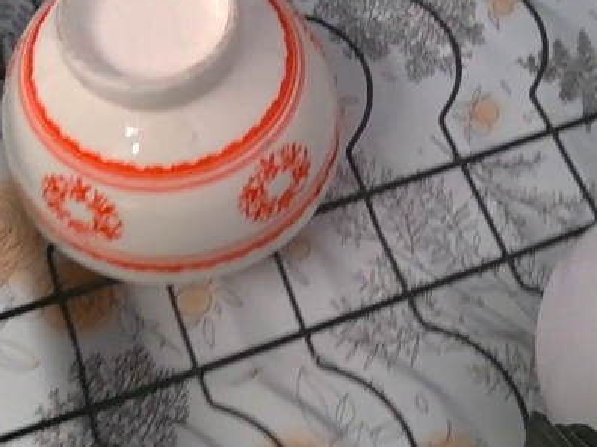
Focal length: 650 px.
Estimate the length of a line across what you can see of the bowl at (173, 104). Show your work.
Real size ≈ 10.1 cm
Opposite edges: (12, 54), (326, 185)
Size in pixels = √((326 − 12)² + (185 − 54)²) = 340 px
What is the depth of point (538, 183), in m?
0.246
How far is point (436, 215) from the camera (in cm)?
24.2
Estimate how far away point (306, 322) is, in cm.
22.8
